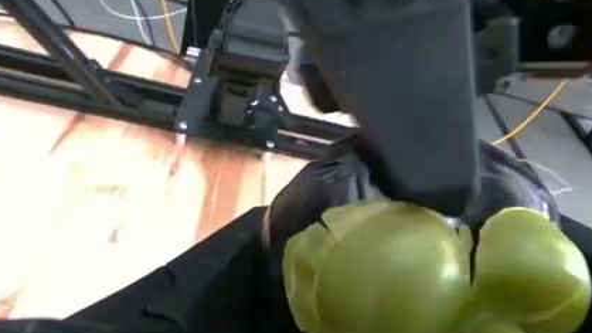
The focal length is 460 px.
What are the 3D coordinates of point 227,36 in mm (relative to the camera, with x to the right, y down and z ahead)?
(-74, -144, 512)

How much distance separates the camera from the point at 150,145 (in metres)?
0.554

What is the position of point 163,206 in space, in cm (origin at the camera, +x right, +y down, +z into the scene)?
(-13.3, 4.0, 49.3)

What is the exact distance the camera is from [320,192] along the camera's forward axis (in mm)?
87

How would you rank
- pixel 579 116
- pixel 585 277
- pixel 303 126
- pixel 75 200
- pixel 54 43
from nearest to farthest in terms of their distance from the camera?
pixel 585 277, pixel 75 200, pixel 54 43, pixel 303 126, pixel 579 116

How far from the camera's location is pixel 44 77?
0.576 meters

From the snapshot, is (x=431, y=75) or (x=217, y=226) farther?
(x=217, y=226)

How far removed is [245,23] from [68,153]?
23.1cm

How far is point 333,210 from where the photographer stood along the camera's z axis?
8.1 cm

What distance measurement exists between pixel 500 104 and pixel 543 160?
1.910ft

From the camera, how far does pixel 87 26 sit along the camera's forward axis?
2.377 ft

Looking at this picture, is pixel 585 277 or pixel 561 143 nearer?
pixel 585 277

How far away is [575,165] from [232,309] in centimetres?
311.2

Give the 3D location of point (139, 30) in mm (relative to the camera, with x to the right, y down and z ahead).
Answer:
(-256, -227, 789)

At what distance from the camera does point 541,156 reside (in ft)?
8.560

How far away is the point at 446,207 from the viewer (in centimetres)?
7.9

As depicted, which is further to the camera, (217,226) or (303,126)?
(303,126)

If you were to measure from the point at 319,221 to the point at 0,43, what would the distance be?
2.139ft

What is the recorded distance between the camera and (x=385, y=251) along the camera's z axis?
7.0 centimetres

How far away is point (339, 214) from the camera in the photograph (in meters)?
0.079

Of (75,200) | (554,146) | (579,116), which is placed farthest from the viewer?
(579,116)

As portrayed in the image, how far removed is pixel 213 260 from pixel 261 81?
502 millimetres
